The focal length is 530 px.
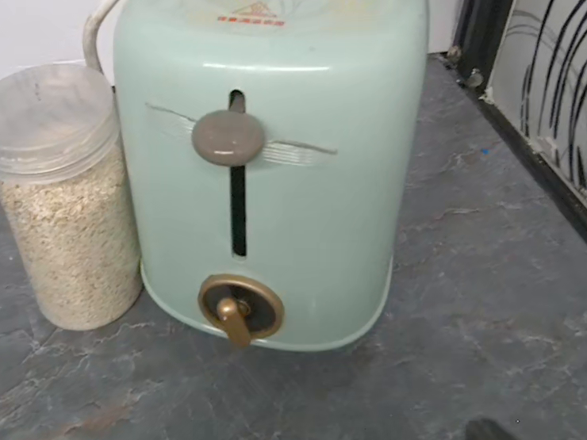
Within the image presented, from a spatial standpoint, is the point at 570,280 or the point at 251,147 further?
the point at 570,280

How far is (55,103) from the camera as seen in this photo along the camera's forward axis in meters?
0.22

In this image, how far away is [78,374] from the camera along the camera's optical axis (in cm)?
27.5

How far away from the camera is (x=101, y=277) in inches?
10.57

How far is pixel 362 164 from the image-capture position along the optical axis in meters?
0.20

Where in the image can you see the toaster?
(268, 169)

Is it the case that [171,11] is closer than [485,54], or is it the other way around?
[171,11]

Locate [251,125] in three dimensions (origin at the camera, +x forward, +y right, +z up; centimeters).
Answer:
(17.5, -1.5, 3.0)

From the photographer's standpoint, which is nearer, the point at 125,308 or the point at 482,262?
the point at 125,308

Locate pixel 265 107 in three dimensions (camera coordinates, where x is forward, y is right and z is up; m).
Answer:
(0.182, -0.011, 0.037)

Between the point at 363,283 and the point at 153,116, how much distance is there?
0.12m

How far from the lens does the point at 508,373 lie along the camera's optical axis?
0.30 metres

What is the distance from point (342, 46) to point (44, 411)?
216 millimetres

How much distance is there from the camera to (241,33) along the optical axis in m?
0.18

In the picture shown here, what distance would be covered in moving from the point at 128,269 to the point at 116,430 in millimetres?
72

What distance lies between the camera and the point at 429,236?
35.3 centimetres

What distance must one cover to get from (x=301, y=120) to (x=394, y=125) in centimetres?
3.8

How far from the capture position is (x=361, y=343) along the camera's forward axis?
302mm
